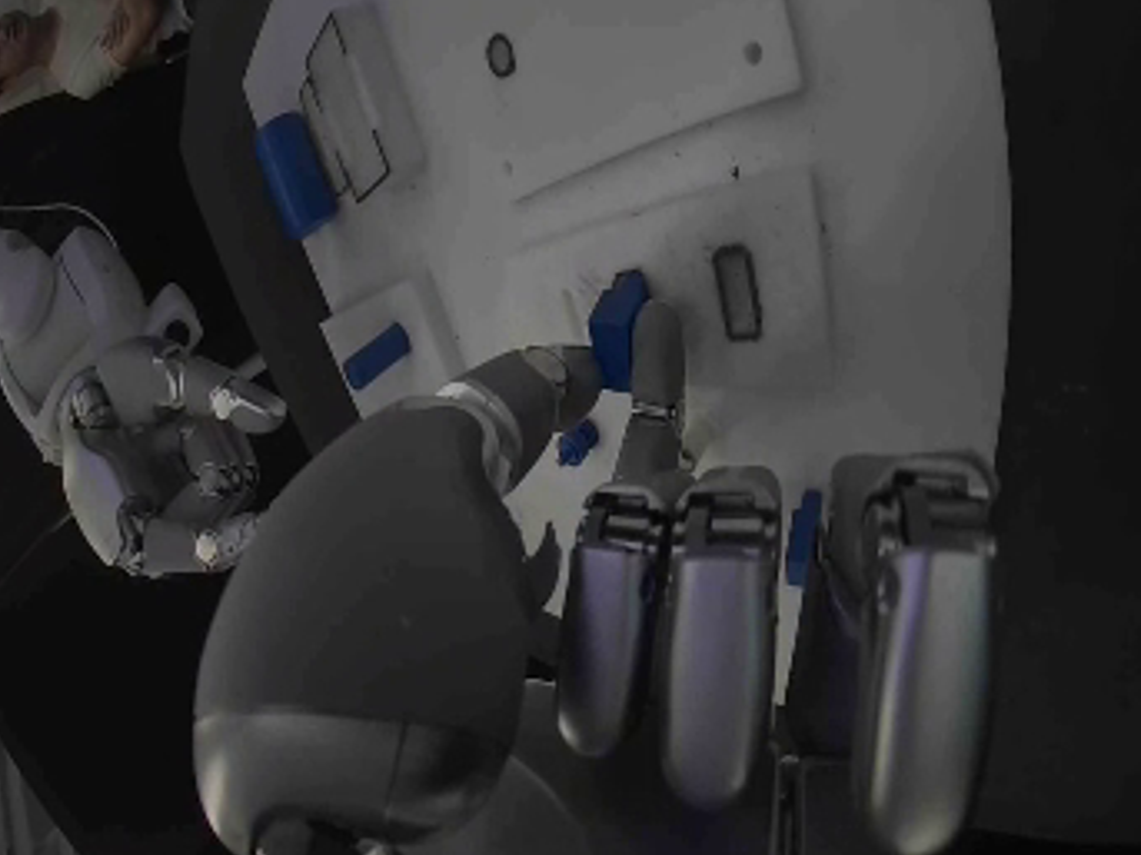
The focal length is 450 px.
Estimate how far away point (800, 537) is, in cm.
13.3
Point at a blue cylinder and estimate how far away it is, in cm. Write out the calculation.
Pixel: (287, 161)
Opposite edges: (272, 122), (315, 227)
Size in pixels = √((315 - 272)² + (227 - 122)²) = 113 px
Physical size ≈ 5.9 cm
Depth = focal length × physical size / size in pixels = 450 × 5.9 / 113 = 23.5 cm
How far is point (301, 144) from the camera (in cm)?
22.4
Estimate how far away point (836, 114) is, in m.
0.090
